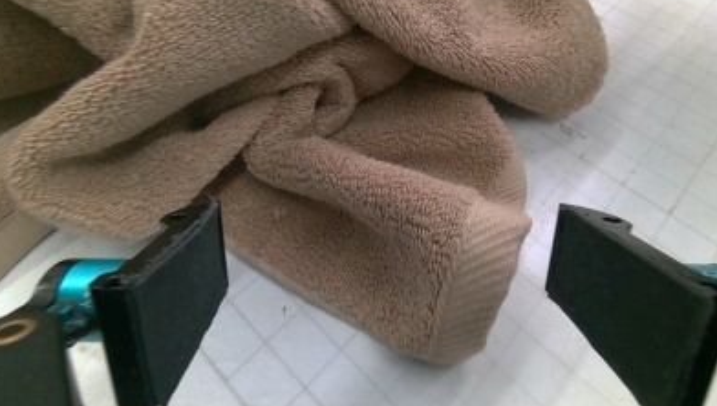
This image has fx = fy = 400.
Measured from the camera, the spot at [452, 384] is 15.4 centimetres away.
Comparing the spot at [589, 96] and the spot at [573, 249], the smaller distance from the camera belongs to the spot at [573, 249].
Between the spot at [161, 304] and the spot at [525, 183], the one that comes first in depth is the spot at [161, 304].
Judging by eye, the spot at [15, 178] is 13.6 centimetres from the camera.
